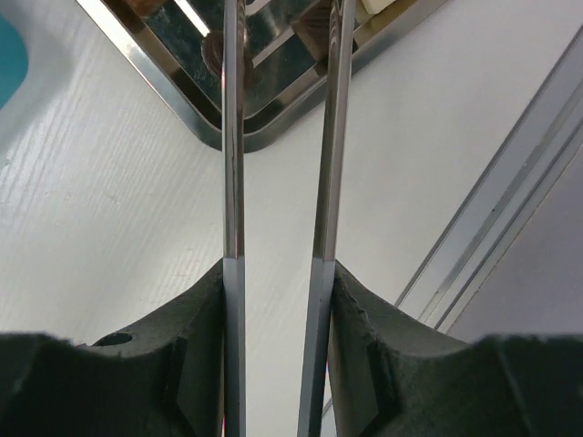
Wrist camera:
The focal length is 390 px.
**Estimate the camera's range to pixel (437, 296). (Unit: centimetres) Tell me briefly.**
Pixel (437, 296) sits 31.4 cm from the camera.

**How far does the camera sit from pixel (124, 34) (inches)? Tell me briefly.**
In camera coordinates, pixel (124, 34) has a depth of 8.2 in.

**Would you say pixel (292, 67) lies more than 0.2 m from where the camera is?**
Yes.

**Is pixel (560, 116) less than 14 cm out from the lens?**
No.

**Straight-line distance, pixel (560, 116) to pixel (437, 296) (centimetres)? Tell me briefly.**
The segment joining pixel (560, 116) and pixel (437, 296) has a length of 15.8 cm.

